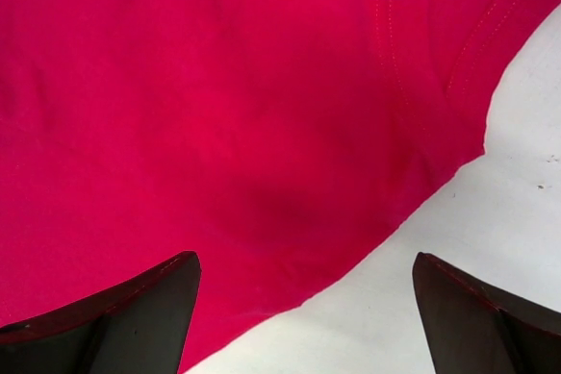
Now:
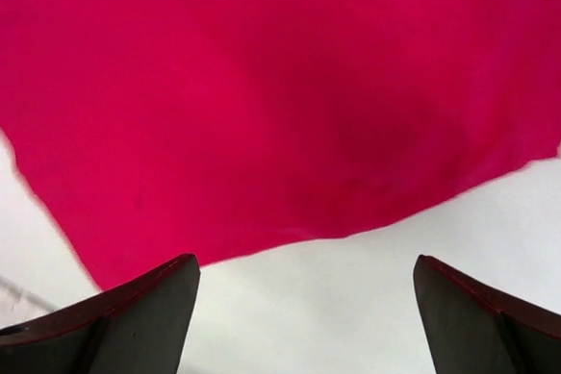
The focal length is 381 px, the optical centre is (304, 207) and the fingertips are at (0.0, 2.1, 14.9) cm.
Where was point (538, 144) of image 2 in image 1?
[457, 150]
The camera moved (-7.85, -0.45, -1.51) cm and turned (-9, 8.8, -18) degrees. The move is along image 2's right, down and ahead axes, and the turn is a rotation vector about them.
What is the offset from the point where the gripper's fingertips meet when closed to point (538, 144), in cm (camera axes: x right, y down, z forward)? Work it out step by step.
Match in image 1: (457, 150)
Lens distortion: small
With the camera's turn undone = (457, 150) rotated by (9, -8.8, 18) degrees = (415, 133)
Disparity in x = 415 - 538 = -123 px
Pixels from centre = 415 - 304 = 111 px
Depth = (focal length × move right - pixels from centre × move ahead) / disparity = (381 × (-7.85) - 111 × (-1.51)) / (-123) = (-2990.85 - (-167.61)) / (-123) = -2823.24 / (-123) = 23.0 cm
Right of the camera ≈ 14.4 cm
Down from the camera ≈ -3.8 cm
Offset = (right, down, depth) - fingertips = (14.4, -3.8, 23.0) - (0.0, 2.1, 14.9) = (14.4, -5.9, 8.1) cm
Is that point where the fingertips would close? no
